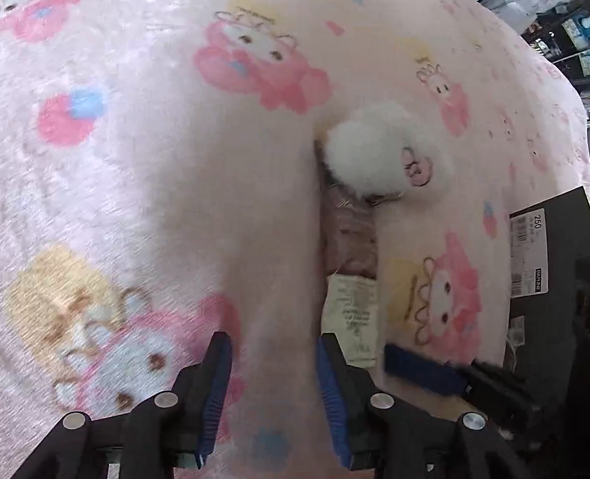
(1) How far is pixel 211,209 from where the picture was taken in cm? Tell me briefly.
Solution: About 12 cm from the camera.
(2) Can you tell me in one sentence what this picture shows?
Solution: It shows my black gripper fingers over a pale pink cartoon-print cloth, near a white fluffy item and a narrow brownish object with a pale end.
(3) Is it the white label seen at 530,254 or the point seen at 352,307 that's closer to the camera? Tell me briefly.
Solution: The point seen at 352,307, it seems.
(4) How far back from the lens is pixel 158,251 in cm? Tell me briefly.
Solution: Roughly 11 cm.
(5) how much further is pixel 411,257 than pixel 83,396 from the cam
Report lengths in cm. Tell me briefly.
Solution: Depth difference is 10 cm.
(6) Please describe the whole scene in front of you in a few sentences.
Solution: A soft, pale pink cloth printed with pink, yellow and blue cartoon characters covers most of the view. A white fluffy item rests on it, touching a narrow brownish object with a pale end, and my dark gripper fingers reach in from the bottom. On the right is a black box-like object with a white label, and some dark equipment is partly visible in the top right corner.
